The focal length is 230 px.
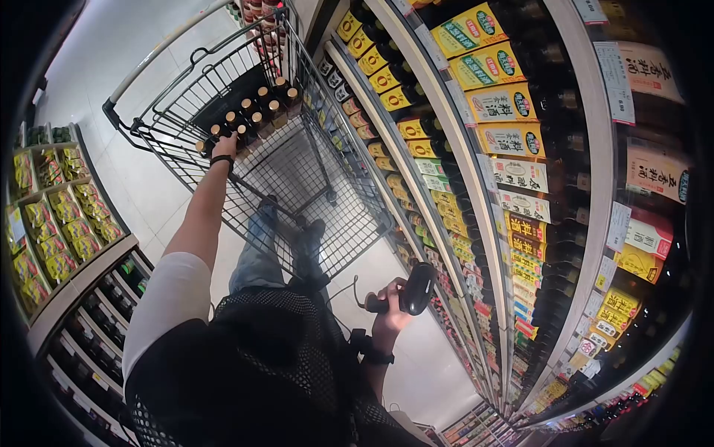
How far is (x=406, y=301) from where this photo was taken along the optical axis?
39.3cm

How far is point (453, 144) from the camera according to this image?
16.66 inches

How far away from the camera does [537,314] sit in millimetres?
522

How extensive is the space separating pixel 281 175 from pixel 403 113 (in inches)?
20.86

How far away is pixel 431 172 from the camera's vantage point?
643mm

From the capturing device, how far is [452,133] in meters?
0.40

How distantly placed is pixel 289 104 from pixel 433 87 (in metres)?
0.50

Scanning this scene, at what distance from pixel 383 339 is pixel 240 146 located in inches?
27.28

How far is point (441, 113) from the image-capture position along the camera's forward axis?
0.39 m

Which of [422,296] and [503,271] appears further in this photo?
[503,271]

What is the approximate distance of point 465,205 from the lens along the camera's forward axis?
0.63 metres

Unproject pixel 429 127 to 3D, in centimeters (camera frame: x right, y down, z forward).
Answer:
(18.9, -23.1, 52.6)

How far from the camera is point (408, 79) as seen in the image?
1.527ft

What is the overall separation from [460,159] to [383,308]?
36.2 cm

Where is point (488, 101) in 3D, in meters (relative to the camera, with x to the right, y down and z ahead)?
(0.227, -0.199, 0.303)

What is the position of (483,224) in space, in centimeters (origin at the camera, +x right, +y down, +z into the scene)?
(31.4, 1.2, 49.8)

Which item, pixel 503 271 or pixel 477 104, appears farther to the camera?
pixel 503 271

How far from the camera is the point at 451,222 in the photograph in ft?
2.40

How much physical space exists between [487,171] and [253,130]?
679 millimetres

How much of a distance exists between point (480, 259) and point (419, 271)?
456 millimetres
